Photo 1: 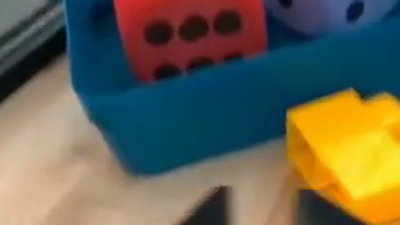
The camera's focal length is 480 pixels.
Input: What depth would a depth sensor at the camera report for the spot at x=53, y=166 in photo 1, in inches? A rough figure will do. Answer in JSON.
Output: {"value_in": 11}
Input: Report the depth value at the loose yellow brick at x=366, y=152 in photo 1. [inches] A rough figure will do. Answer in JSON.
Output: {"value_in": 9}
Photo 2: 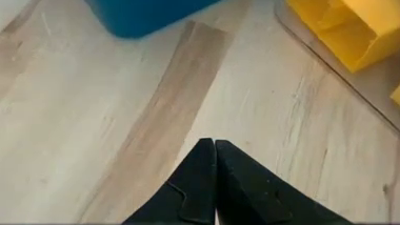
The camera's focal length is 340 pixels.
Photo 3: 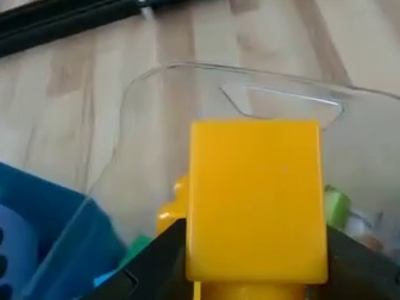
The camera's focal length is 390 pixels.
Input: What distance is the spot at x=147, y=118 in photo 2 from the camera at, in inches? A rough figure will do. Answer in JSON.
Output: {"value_in": 7}
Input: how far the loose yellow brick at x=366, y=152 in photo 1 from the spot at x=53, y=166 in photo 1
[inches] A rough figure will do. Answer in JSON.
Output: {"value_in": 7}
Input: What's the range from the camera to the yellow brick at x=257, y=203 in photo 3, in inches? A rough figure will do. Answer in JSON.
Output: {"value_in": 3}
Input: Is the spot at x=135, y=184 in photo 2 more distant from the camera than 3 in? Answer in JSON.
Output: {"value": true}
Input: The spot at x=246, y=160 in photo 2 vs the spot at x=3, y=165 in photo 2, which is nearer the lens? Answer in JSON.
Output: {"value": "spot at x=246, y=160 in photo 2"}
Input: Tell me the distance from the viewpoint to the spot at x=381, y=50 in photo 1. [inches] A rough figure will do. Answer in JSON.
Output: {"value_in": 9}
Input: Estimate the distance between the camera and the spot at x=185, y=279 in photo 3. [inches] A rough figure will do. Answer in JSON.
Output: {"value_in": 3}
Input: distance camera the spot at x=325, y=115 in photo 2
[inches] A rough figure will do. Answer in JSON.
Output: {"value_in": 7}
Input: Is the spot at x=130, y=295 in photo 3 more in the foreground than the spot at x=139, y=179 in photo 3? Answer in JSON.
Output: {"value": true}
